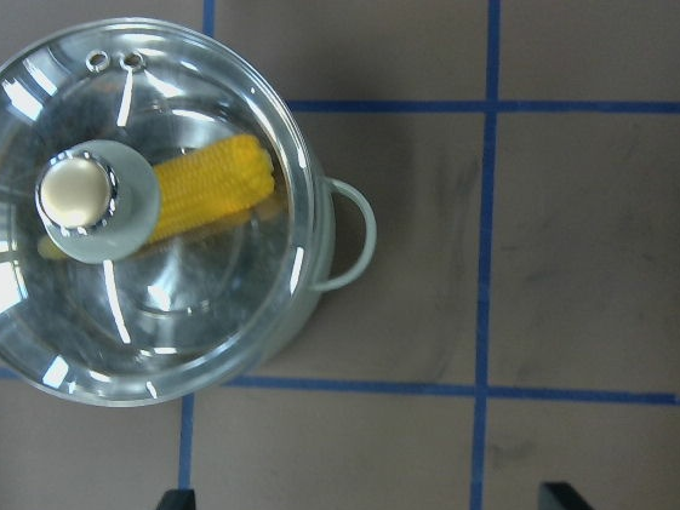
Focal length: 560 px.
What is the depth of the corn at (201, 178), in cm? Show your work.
True size ≈ 5.0 cm
Edges: (194, 152), (215, 222)
Size in the image = √((215 − 194)² + (222 − 152)²) = 73 px
Distance from the camera = focal length × true size / size in the image = 560 × 5.0 / 73 = 38.4 cm
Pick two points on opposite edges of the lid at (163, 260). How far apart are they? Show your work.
True size ≈ 24.5 cm
Edges: (1, 67), (253, 366)
Size in the image = √((253 − 1)² + (366 − 67)²) = 391 px
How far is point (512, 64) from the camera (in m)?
0.456
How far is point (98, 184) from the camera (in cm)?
28.4
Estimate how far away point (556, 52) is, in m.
0.453
